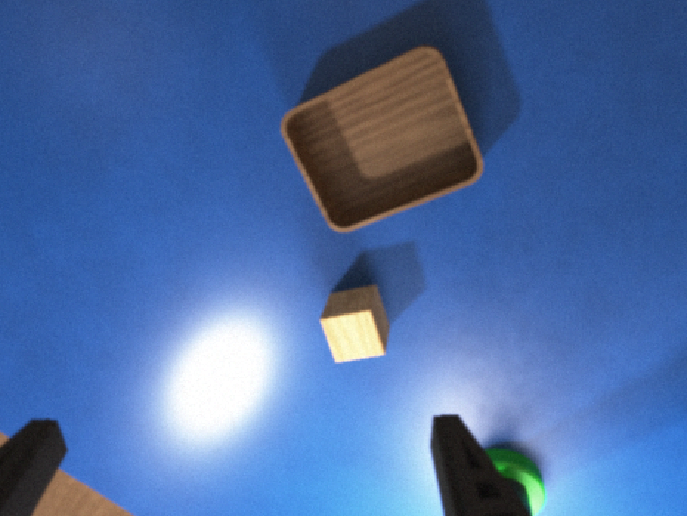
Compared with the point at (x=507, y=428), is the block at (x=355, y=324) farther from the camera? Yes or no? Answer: no
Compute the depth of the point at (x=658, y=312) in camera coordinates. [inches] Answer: 17.4 inches
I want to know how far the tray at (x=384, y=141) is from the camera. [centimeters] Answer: 41.7 centimeters
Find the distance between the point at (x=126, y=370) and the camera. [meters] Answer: 0.583 meters
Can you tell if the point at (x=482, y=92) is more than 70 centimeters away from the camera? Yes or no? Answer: no
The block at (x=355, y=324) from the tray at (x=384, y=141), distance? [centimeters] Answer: 15.9 centimeters
